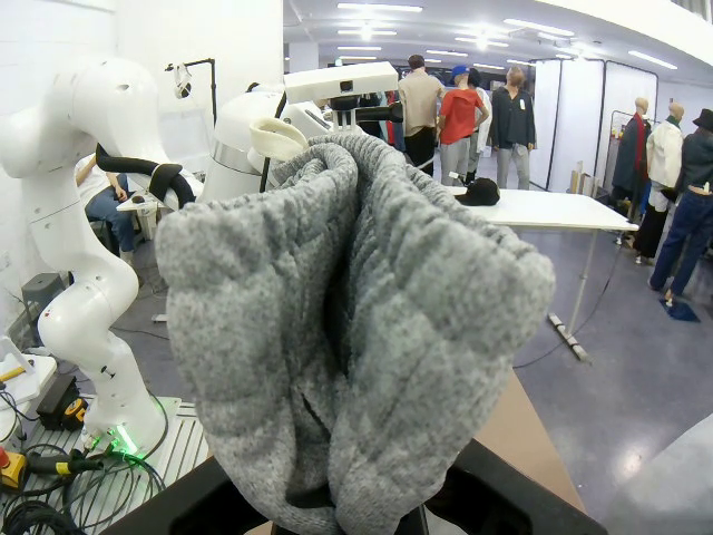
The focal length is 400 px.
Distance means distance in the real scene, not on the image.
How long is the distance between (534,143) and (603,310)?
7.713ft

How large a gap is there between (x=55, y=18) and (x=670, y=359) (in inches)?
206.64

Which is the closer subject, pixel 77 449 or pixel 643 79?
pixel 77 449

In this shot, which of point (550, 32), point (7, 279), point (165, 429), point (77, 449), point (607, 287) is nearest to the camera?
point (77, 449)

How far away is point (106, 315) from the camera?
63.8cm

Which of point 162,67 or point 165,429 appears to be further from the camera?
point 162,67

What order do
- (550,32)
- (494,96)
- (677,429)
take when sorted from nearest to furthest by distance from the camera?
(677,429) → (494,96) → (550,32)

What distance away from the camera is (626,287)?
291.0 centimetres

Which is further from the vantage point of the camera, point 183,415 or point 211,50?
point 211,50

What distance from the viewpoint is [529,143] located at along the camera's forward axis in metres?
4.066

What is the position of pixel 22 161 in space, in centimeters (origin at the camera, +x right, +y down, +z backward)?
(-52.1, -18.6, -45.6)

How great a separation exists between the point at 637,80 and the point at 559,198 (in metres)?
3.958

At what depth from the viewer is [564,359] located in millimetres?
2144

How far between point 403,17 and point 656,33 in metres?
3.484

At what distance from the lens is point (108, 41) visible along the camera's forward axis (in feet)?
9.685

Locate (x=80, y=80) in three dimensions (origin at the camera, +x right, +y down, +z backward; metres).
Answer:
(-0.406, -0.294, -0.445)

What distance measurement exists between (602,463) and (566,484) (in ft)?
4.267

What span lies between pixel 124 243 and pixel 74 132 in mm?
2397

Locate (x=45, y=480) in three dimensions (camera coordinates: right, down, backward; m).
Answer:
(-0.667, 0.431, -0.600)

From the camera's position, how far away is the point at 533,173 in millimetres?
5905

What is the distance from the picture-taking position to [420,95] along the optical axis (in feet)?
12.506

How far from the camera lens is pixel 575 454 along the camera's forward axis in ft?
5.020

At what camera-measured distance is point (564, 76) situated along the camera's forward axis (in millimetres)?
4870
